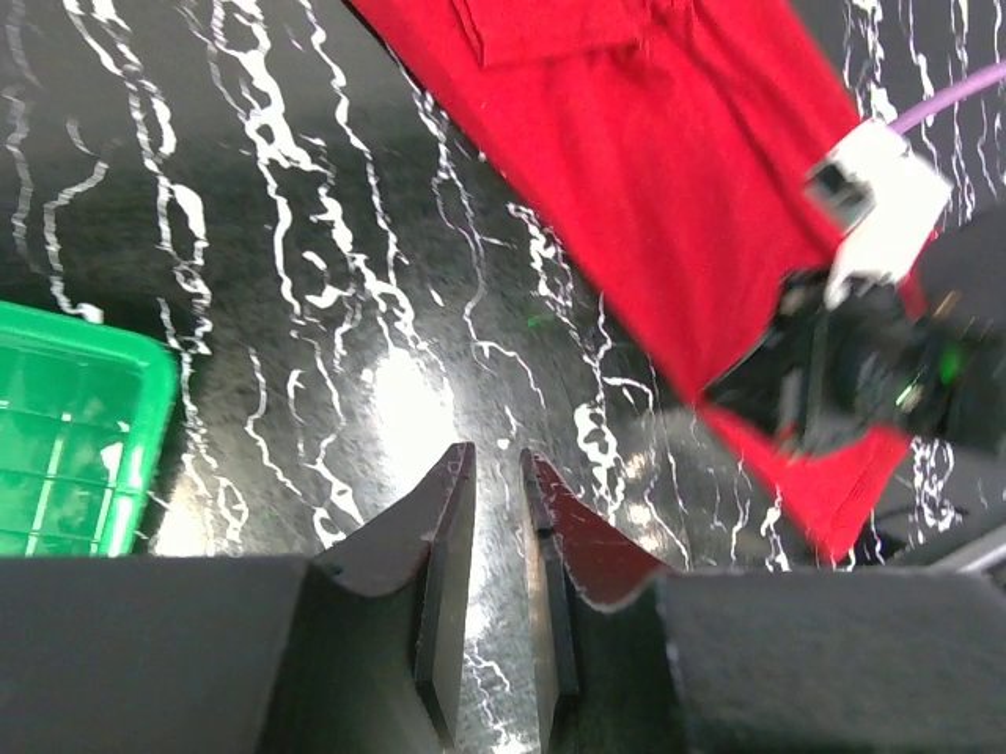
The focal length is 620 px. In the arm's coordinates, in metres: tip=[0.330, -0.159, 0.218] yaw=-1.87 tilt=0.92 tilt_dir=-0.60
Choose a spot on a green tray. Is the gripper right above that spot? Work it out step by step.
Green tray: pixel (85, 388)
Where the gripper would land: (366, 413)
Error right in the picture ≈ -0.135 m
Error up in the picture ≈ 0.013 m
Picture right, in the arm's axes = (cos(yaw), sin(yaw)) = (cos(-1.87), sin(-1.87)) = (-0.295, -0.956)
Picture up, in the arm's axes = (-sin(yaw), cos(yaw)) = (0.956, -0.295)
Move = error right × picture right + error up × picture up = -0.135 × (-0.295, -0.956) + 0.013 × (0.956, -0.295) = (0.052, 0.125) m
Goal = tip + move = (0.330, -0.159) + (0.052, 0.125) = (0.382, -0.034) m
Distance to move = √(0.052² + 0.125²) = 0.135 m
Lined up (within 0.02 m)? 0.135 ≥ 0.02, so no
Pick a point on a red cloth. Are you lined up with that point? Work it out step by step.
Red cloth: pixel (662, 126)
Where the gripper would land: (366, 413)
Error right in the picture ≈ 0.182 m
Error up in the picture ≈ 0.185 m
Picture right, in the arm's axes = (cos(yaw), sin(yaw)) = (cos(-1.87), sin(-1.87)) = (-0.295, -0.956)
Picture up, in the arm's axes = (-sin(yaw), cos(yaw)) = (0.956, -0.295)
Move = error right × picture right + error up × picture up = 0.182 × (-0.295, -0.956) + 0.185 × (0.956, -0.295) = (0.123, -0.229) m
Goal = tip + move = (0.330, -0.159) + (0.123, -0.229) = (0.453, -0.388) m
Distance to move = √(0.123² + (-0.229)²) = 0.260 m
Lined up (within 0.02 m)? 0.260 ≥ 0.02, so no
